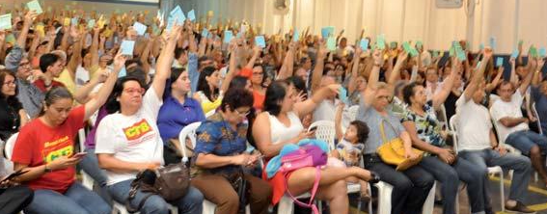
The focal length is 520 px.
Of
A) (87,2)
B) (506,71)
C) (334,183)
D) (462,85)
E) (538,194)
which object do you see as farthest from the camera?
(87,2)

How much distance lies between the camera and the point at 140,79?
11.3 ft

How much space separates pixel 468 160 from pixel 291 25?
11240mm

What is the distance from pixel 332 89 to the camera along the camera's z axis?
404 cm

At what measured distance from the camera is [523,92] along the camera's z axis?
5.90 metres

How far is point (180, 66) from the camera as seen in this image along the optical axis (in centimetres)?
581

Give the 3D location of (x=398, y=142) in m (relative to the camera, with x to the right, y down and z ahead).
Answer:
(1.01, 0.28, 4.11)

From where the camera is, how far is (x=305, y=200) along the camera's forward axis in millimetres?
3751

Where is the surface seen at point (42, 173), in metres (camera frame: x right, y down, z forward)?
(-1.22, 0.36, 2.82)

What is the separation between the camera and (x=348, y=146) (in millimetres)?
3962

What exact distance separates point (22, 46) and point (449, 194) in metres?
3.95

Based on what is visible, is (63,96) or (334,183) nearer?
(63,96)

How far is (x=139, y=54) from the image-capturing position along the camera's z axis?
6497mm

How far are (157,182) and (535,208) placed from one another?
366 centimetres

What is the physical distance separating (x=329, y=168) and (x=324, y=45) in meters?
2.01

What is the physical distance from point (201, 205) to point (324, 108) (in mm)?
2116

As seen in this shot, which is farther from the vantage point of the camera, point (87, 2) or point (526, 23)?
point (87, 2)

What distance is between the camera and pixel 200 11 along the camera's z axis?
751 inches

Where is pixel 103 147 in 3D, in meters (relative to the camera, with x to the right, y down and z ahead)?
(-1.00, 0.24, 3.11)

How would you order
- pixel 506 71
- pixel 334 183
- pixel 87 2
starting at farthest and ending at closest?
pixel 87 2, pixel 506 71, pixel 334 183

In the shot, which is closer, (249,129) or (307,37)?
(249,129)

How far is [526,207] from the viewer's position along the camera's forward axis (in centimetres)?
462

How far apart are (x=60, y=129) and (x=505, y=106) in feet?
14.8
